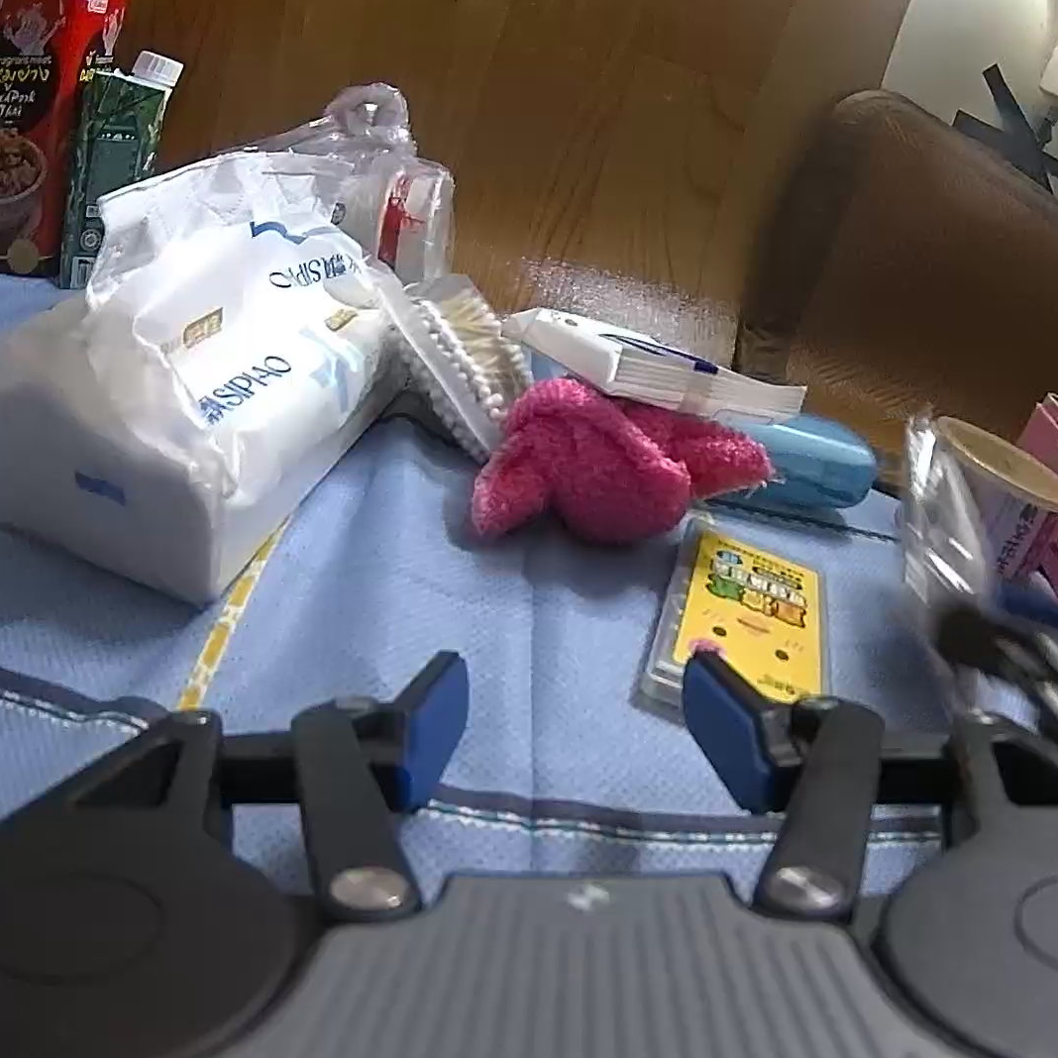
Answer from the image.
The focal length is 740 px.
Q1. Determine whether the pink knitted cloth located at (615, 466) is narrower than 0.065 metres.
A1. Yes

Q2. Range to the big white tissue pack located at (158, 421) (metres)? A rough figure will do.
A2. Approximately 0.15 metres.

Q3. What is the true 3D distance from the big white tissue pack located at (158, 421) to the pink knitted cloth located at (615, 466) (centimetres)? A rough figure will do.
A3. ~13 centimetres

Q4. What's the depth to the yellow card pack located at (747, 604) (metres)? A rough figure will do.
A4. The depth is 0.23 metres.

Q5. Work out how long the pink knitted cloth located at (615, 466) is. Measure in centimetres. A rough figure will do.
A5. It measures roughly 9 centimetres.

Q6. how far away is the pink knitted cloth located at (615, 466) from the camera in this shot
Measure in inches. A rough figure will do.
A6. The camera is 9 inches from the pink knitted cloth located at (615, 466).

